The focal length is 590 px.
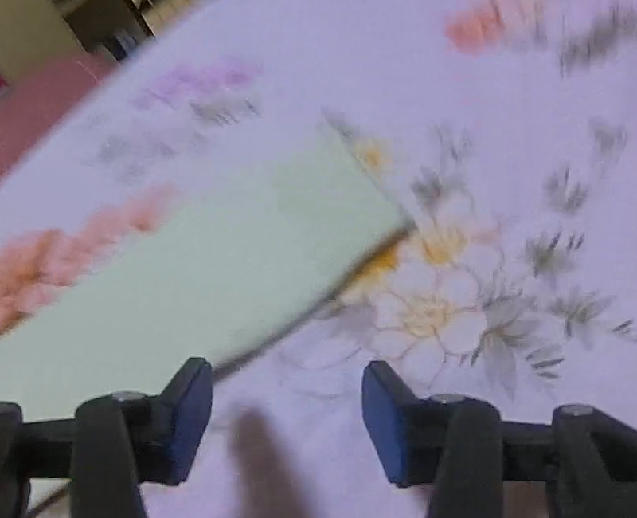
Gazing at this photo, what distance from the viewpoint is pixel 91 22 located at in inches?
94.47

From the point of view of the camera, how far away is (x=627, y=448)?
75 millimetres

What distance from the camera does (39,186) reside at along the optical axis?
30.5cm

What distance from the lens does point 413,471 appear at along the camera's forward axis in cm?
9.6

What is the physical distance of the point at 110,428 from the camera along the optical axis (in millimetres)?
84

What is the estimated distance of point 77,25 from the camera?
2326mm

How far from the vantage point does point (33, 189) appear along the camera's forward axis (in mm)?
308

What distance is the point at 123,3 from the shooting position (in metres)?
2.58

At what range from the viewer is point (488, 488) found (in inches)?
2.71
